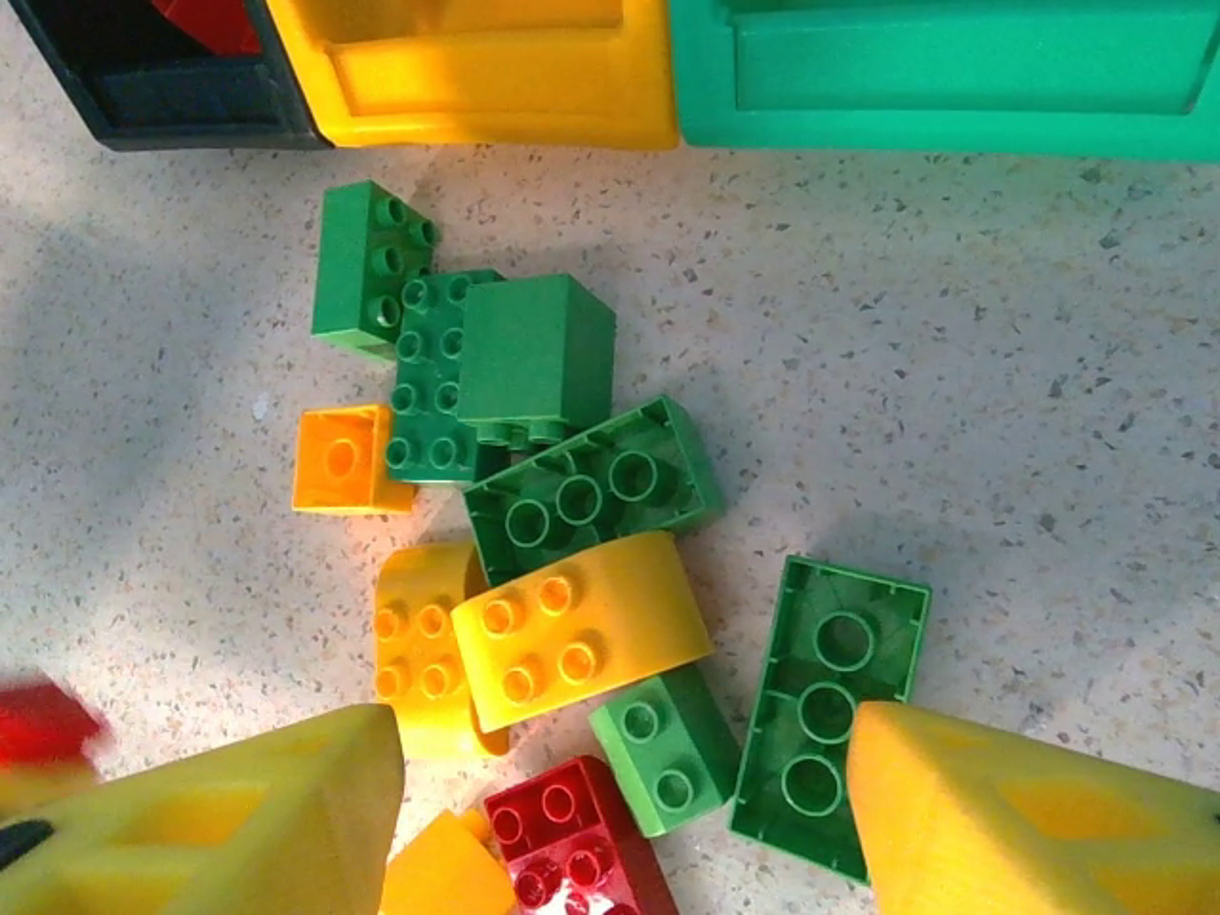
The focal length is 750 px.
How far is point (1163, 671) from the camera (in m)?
0.158
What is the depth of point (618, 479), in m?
0.192
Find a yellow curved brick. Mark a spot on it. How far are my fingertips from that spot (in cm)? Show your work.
Where the fingertips would meet: at (623, 742), depth ≈ 9.3 cm
Yellow curved brick: at (599, 620), depth ≈ 16.8 cm
Forward = object depth − fingertip depth = 16.8 − 9.3 = 7.5 cm
Right of the fingertips ≈ -0.4 cm
Down from the fingertips ≈ 0.0 cm
Straight-line distance = √(forward² + right² + down²) = √(7.5² + (-0.4)² + 0.0²) = 7.5 cm
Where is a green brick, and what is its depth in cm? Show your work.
Pixel: (662, 732)
Edges: (637, 683), (703, 814)
Size in the image = √((703 − 637)² + (814 − 683)²) = 147 px
Actual size ≈ 3.1 cm
Depth = focal length × actual size / size in the image = 750 × 3.1 / 147 = 15.8 cm
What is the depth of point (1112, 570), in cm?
16.4
